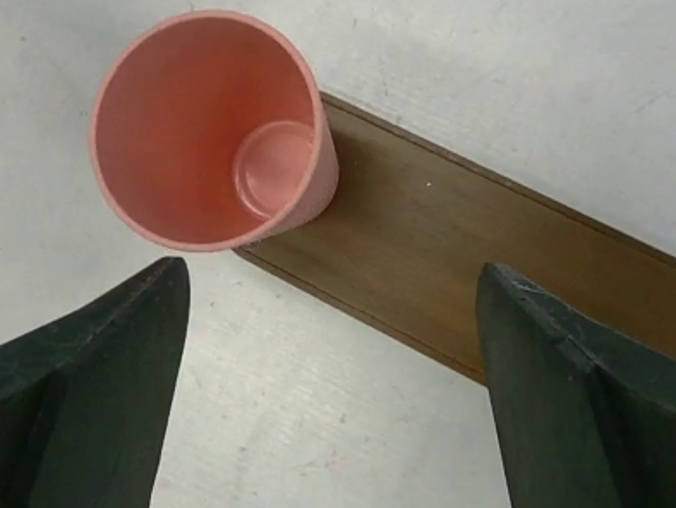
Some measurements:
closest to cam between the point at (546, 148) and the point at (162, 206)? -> The point at (162, 206)
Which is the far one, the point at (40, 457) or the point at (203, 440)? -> The point at (203, 440)
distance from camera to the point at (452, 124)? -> About 0.376 metres
